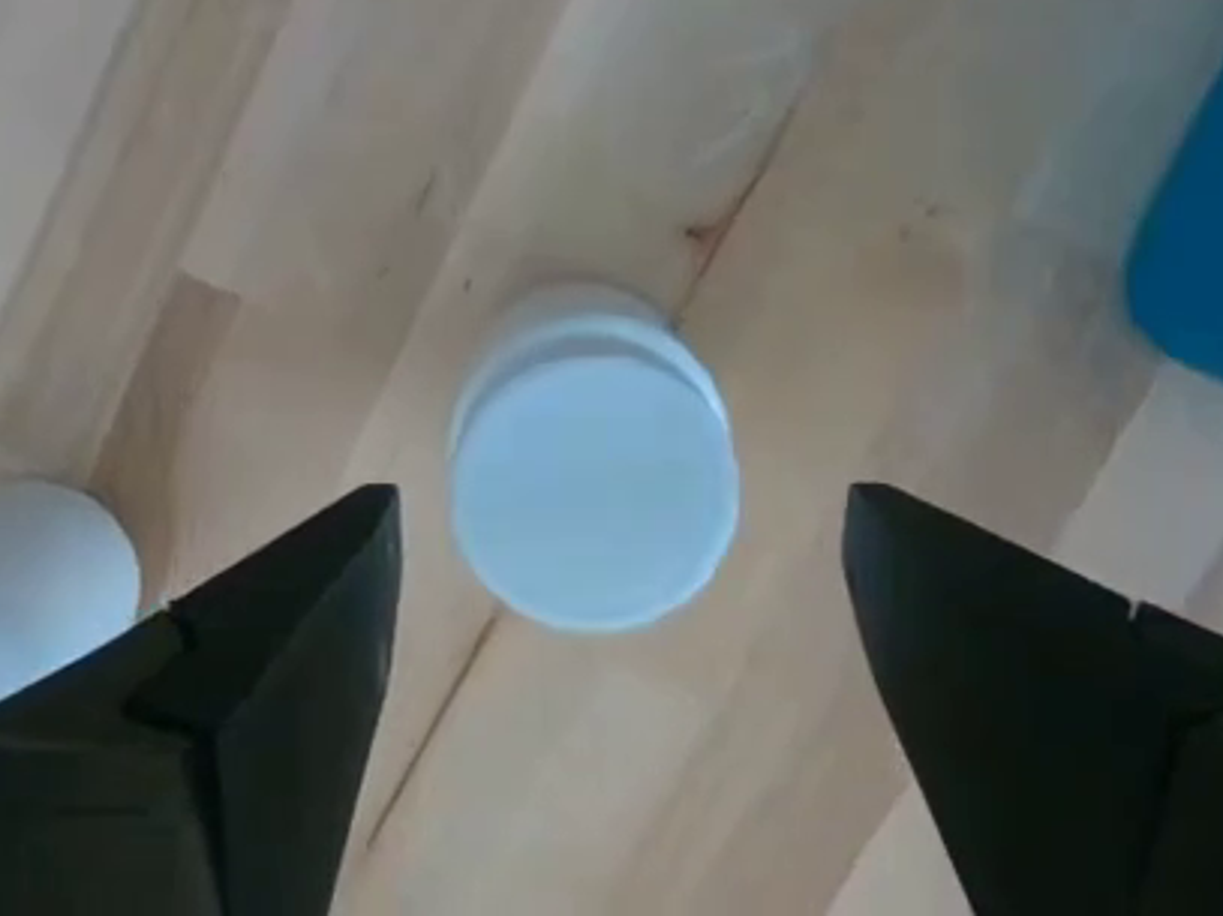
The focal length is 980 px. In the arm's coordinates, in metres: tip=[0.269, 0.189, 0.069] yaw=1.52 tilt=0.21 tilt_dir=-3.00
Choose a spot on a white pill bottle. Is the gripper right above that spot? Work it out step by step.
White pill bottle: pixel (590, 497)
Where the gripper would land: (648, 524)
Offset right in the picture ≈ -0.006 m
Offset up in the picture ≈ 0.003 m
Picture right, in the arm's axes = (cos(yaw), sin(yaw)) = (cos(1.52), sin(1.52)) = (0.051, 0.999)
Picture up, in the arm's axes = (-sin(yaw), cos(yaw)) = (-0.999, 0.051)
Move = offset right · picture right + offset up · picture up = -0.006 · (0.051, 0.999) + 0.003 · (-0.999, 0.051) = (-0.003, -0.006) m
Goal = tip + move = (0.269, 0.189) + (-0.003, -0.006) = (0.266, 0.183) m
Distance to move = √((-0.003)² + (-0.006)²) = 0.007 m
Lined up (within 0.02 m)? 0.007 < 0.02, so yes
